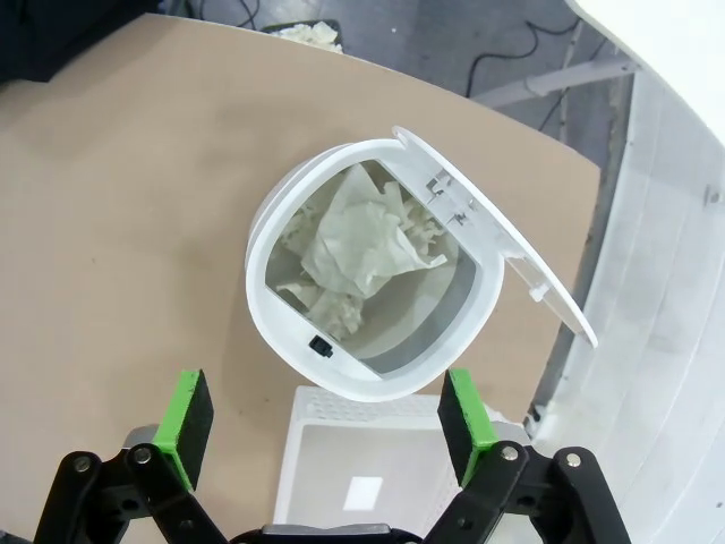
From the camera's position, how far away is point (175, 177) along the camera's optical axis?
0.288 meters

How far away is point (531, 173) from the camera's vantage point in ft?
1.210

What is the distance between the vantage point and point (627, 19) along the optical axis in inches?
13.95

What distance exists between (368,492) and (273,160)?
0.347 m

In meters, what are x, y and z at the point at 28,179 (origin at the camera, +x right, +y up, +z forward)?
(-0.275, 0.085, 0.250)

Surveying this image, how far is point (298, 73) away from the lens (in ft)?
0.962

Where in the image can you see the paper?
(363, 244)

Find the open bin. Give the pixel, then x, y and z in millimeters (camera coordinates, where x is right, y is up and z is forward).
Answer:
[271,221], at (-43, 28, 186)

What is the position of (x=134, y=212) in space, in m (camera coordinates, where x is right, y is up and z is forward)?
(-0.179, 0.055, 0.285)

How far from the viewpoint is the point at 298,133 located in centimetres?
30.5

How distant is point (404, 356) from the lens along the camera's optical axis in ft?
0.816

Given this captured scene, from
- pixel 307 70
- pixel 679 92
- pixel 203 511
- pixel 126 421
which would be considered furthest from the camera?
pixel 679 92

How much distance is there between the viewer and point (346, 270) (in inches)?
9.92

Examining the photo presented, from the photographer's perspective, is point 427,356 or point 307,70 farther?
point 307,70

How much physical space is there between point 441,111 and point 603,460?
4.616 ft

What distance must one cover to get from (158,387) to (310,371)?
0.647ft

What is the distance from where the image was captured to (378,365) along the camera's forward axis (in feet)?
0.809

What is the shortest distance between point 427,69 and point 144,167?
3.709 ft

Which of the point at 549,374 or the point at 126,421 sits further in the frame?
the point at 549,374
